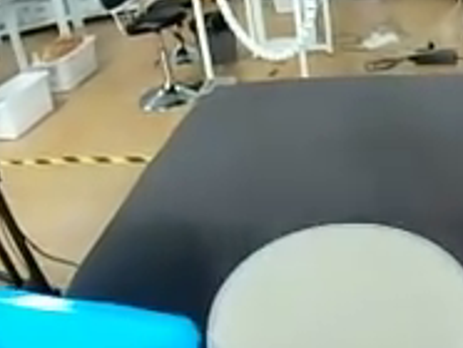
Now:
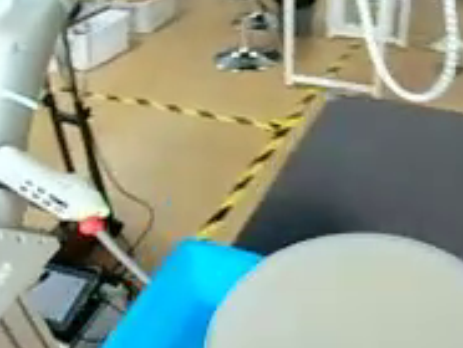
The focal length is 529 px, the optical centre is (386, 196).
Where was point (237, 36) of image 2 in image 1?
[161, 74]
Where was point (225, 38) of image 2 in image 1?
[149, 80]
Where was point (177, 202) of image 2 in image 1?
hidden
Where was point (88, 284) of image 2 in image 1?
out of view
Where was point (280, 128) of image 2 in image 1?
hidden
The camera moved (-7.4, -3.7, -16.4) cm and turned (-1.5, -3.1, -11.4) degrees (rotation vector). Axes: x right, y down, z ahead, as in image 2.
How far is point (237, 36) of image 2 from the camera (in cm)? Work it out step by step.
In image 1: (161, 74)
Lens distortion: too large to triangulate
Depth ≈ 288.3 cm
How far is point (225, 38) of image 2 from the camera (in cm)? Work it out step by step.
In image 1: (149, 80)
Lens distortion: too large to triangulate
Depth ≈ 284.3 cm
